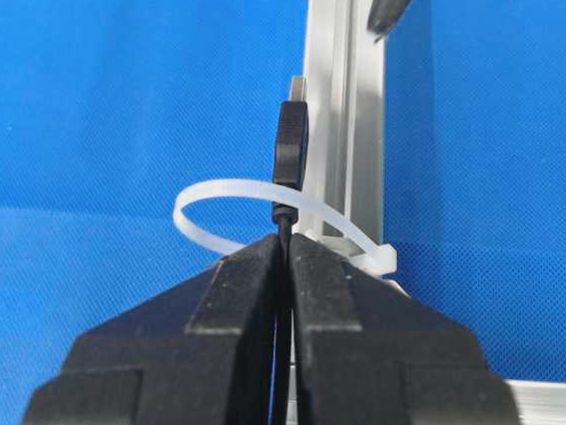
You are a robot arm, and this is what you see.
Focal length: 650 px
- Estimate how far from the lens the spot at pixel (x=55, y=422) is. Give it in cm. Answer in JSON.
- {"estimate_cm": 6.6}
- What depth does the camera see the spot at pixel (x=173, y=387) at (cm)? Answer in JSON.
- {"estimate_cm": 7.2}
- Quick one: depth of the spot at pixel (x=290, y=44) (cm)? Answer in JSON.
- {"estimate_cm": 27.9}
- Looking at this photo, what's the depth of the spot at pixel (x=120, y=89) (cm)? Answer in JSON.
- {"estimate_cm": 27.3}
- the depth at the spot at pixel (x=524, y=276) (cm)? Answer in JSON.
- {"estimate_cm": 22.5}
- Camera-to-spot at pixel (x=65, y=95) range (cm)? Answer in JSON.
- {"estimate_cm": 27.3}
